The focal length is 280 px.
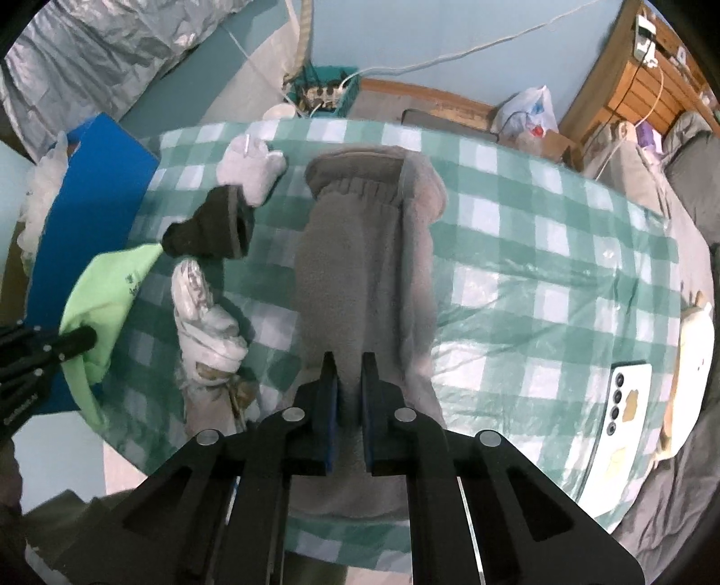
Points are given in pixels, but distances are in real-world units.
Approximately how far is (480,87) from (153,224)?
1263mm

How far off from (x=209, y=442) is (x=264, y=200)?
198 mm

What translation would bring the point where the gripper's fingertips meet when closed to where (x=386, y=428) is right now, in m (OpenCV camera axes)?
(0.010, 0.004, -0.055)

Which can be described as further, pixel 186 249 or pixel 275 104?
pixel 275 104

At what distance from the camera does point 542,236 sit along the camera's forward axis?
18.4cm

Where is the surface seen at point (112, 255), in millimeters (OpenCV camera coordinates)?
(-185, -29, 158)

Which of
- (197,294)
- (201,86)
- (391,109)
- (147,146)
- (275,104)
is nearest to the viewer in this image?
(197,294)

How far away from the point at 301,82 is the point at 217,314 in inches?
49.14

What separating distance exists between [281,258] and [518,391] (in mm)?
205

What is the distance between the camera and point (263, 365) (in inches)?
7.61

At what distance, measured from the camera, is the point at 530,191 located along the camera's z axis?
0.191m

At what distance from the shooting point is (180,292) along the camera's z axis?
167mm

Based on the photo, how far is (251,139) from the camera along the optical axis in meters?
0.183

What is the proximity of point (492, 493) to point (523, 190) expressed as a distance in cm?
22.9

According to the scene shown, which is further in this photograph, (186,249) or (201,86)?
(201,86)

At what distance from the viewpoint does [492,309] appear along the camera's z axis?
18.0 cm

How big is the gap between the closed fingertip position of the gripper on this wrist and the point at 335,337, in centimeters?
2.6

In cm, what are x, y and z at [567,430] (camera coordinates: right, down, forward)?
(17.8, 11.3, 15.2)

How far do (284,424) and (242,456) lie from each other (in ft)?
0.053

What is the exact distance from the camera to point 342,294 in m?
0.114

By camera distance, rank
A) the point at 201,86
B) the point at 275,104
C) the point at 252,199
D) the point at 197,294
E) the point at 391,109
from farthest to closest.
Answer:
the point at 391,109 > the point at 275,104 > the point at 201,86 > the point at 252,199 > the point at 197,294

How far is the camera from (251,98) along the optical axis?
0.790 meters

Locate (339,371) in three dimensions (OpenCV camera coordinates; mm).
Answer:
(-4, 33, 111)

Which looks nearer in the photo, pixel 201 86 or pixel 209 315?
pixel 209 315

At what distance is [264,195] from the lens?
0.650 ft

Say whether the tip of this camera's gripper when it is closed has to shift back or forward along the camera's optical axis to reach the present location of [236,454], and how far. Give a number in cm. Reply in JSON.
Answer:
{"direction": "back", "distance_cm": 6.4}

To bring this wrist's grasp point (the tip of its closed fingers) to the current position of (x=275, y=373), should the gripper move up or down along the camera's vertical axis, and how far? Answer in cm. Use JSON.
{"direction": "down", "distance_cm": 2.3}
